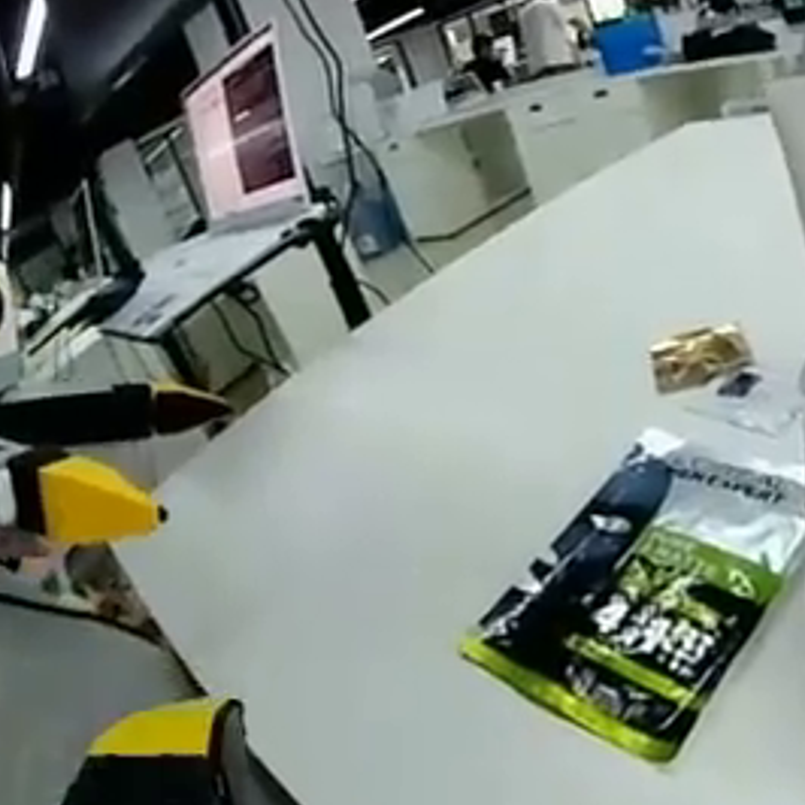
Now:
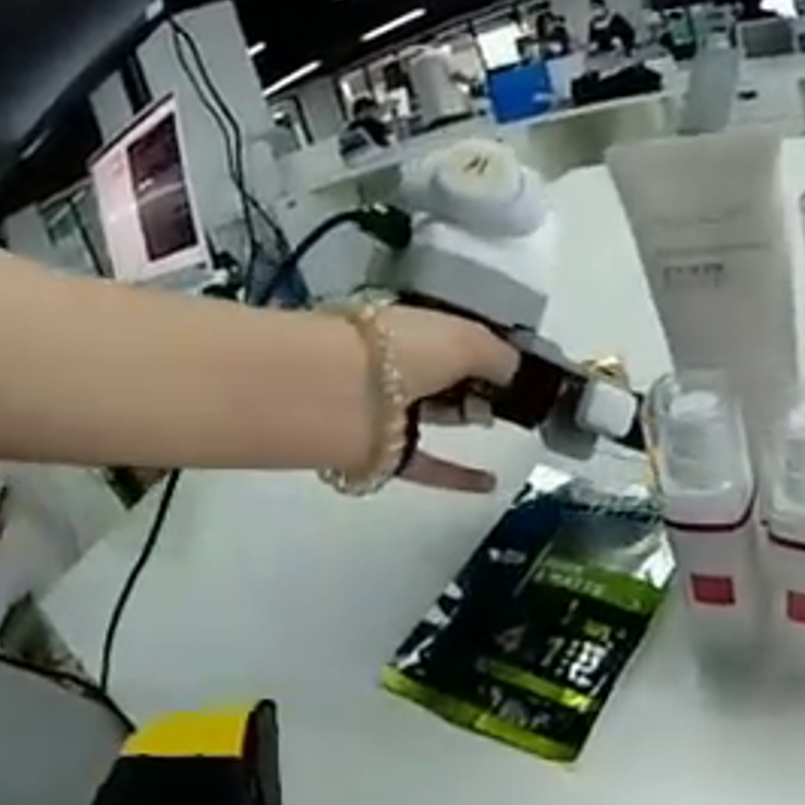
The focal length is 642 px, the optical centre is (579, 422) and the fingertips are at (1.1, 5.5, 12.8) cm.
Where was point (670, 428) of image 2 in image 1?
out of view
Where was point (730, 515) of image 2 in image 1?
out of view
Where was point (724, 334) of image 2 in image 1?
out of view
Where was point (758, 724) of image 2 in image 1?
out of view
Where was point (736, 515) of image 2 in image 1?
out of view
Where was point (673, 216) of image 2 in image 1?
out of view
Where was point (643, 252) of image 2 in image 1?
[801, 202]
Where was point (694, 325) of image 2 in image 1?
out of view
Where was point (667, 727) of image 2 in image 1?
[777, 734]
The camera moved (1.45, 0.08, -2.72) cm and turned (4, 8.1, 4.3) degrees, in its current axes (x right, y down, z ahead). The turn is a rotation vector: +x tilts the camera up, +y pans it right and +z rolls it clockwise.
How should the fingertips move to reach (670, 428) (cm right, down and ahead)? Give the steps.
Match in image 1: out of view, so can't triangulate
Depth ≈ 18.9 cm
Right of the camera = (x - centre x) · depth / focal length = (670 - 579) · 18.9 / 642 = 2.7 cm
Down from the camera = (y - centre y) · depth / focal length = (428 - 422) · 18.9 / 642 = 0.2 cm
Offset = (right, down, depth) - fingertips = (2.7, 0.2, 18.9) - (1.1, 5.5, 12.8) = (1.6, -5.3, 6.1) cm
If I closed now, would that point be between the fingertips? no
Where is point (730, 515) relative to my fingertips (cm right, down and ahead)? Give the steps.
Match in image 1: out of view, so can't triangulate
Depth ≈ 19.5 cm
Right of the camera = (x - centre x) · depth / focal length = (730 - 579) · 19.5 / 642 = 4.6 cm
Down from the camera = (y - centre y) · depth / focal length = (515 - 422) · 19.5 / 642 = 2.8 cm
Offset = (right, down, depth) - fingertips = (4.6, 2.8, 19.5) - (1.1, 5.5, 12.8) = (3.5, -2.7, 6.7) cm
If I closed now, would that point be between the fingertips? no
